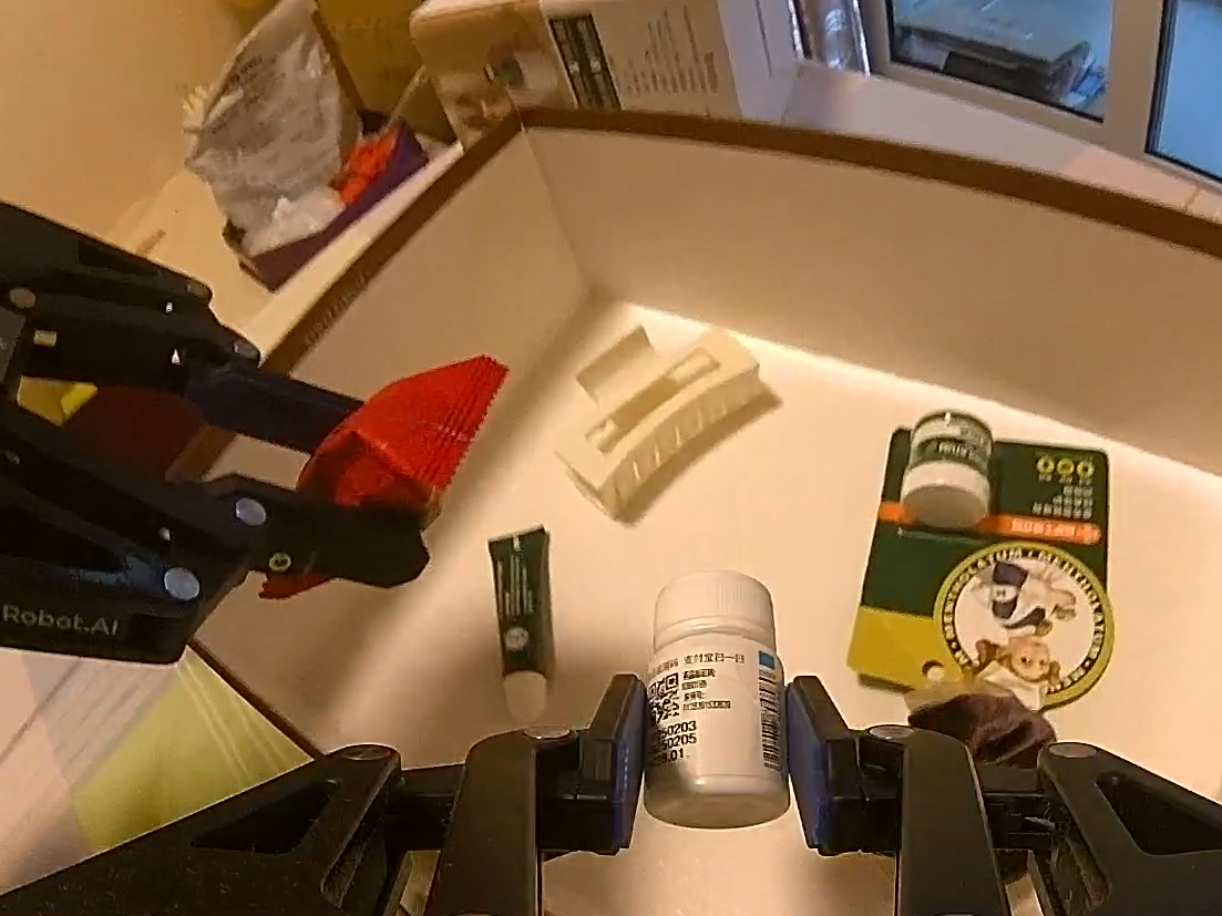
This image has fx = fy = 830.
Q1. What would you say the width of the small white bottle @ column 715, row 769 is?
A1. That'd be about 2.0 cm.

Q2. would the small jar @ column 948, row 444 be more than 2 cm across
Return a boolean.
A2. true

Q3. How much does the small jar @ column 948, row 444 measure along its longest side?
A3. I'd say 4.3 cm.

